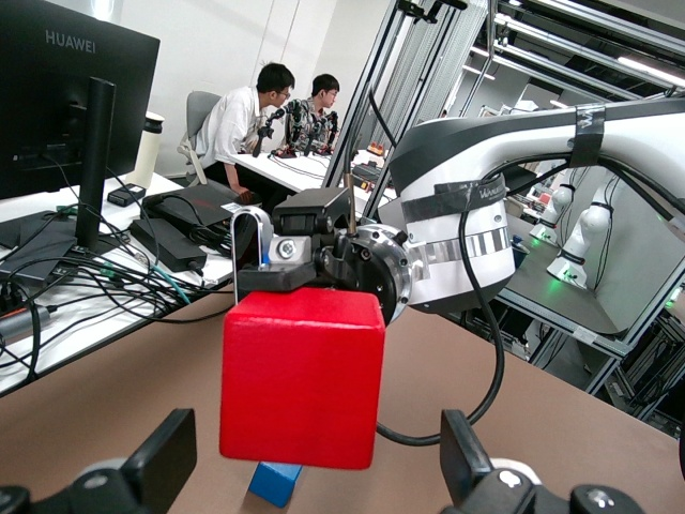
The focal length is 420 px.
Operator: Find the distance between the blue cube @ (275, 482) and the camera. Roughly is fine.
Robot: 50 cm.
Operator: camera to the red block @ (302, 375) distance pls
Roughly is fine.
Robot: 19 cm.
Operator: In terms of distance from the camera, does the spot at pixel (28, 228) exceed the spot at pixel (383, 297)?
Robot: Yes.
Operator: Work out how far the spot at pixel (606, 293) is from the camera's viewpoint. Roughly is fine.
Robot: 219 cm.
Operator: Looking at this photo, is the spot at pixel (62, 450) farther from the camera than the spot at pixel (385, 412)?
Robot: No.
Operator: The spot at pixel (124, 317) — depth? Roughly is fine.
Robot: 71 cm.
